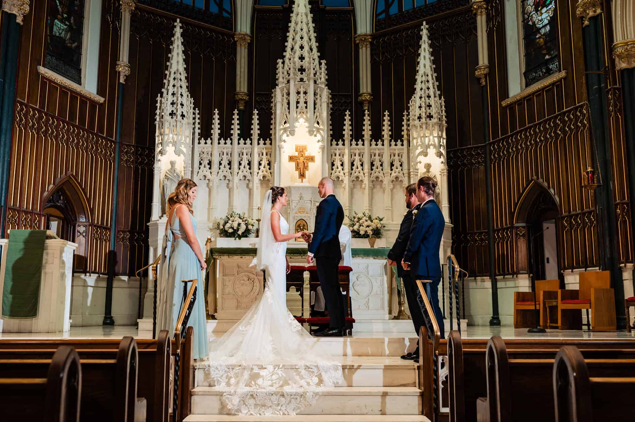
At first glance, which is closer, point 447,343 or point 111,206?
point 447,343

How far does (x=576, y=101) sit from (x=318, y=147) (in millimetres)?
4443

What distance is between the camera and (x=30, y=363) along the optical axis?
10.5 ft

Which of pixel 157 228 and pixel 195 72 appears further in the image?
pixel 195 72

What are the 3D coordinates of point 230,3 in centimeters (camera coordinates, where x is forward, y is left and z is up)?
(1459, 205, 488)

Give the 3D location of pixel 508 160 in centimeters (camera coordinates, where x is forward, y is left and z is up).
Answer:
(1200, -367, 98)

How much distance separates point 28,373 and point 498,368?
243 centimetres

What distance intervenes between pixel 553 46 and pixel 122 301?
371 inches

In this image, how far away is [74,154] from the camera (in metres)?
11.4

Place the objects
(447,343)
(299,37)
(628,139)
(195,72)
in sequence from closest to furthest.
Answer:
1. (447,343)
2. (628,139)
3. (299,37)
4. (195,72)

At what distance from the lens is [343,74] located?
47.0 feet

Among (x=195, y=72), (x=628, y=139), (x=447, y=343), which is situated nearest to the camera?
(x=447, y=343)

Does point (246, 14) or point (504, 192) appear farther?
point (246, 14)

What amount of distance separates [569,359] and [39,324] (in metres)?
7.15

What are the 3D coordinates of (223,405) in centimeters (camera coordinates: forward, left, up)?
(496, 75, -155)

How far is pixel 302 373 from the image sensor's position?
523cm

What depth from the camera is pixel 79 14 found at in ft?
39.9

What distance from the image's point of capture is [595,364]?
3.38 m

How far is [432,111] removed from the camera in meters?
11.5

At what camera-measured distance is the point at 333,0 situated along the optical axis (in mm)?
14863

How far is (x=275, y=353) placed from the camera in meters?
5.60

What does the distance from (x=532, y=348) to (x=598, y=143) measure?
6.20m

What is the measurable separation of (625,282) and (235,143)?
6.85m
